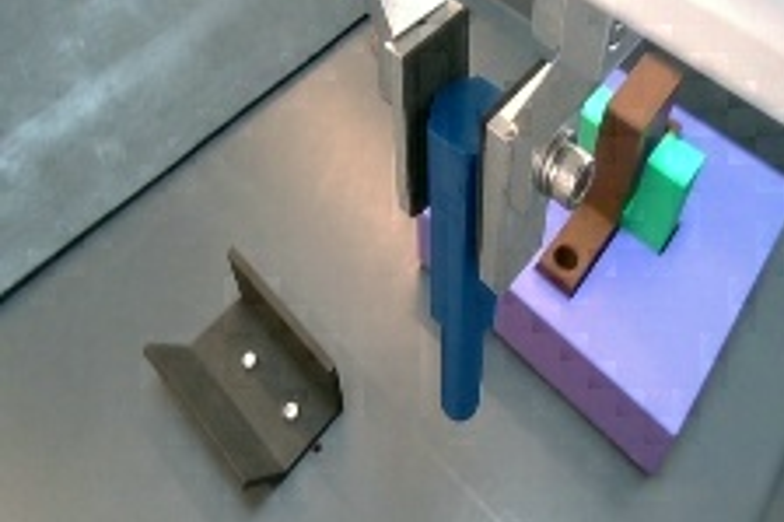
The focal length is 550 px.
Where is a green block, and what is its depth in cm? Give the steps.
Location: (670, 173)
Edge pixels: (642, 182), (683, 201)
Apparent size = sqrt((683 - 642)^2 + (201 - 182)^2) = 45 px
Actual size: about 3.1 cm
Distance = focal length * actual size / apparent size = 550 * 3.1 / 45 = 37.9 cm
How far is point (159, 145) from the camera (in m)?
0.518
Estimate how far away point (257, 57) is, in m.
0.566
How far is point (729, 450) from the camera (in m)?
0.413
